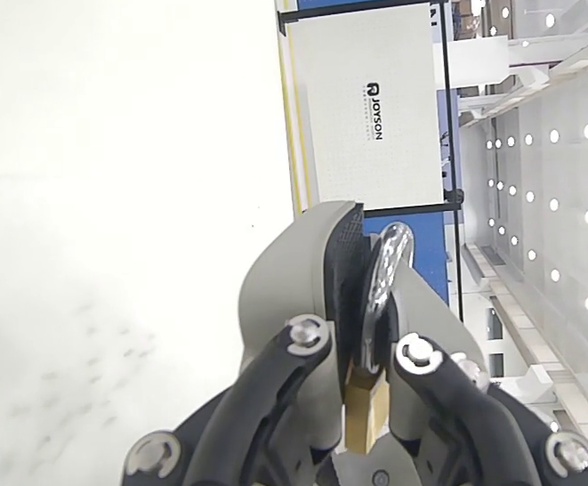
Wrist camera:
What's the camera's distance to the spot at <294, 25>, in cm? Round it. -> roughly 321 cm
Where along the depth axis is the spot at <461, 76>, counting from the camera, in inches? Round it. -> roughly 310 in
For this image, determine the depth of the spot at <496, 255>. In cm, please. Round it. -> roughly 963 cm
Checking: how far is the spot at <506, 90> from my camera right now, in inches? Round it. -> roughly 361 in
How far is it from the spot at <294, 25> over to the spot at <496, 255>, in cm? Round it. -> roughly 828 cm
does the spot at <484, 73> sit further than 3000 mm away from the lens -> yes
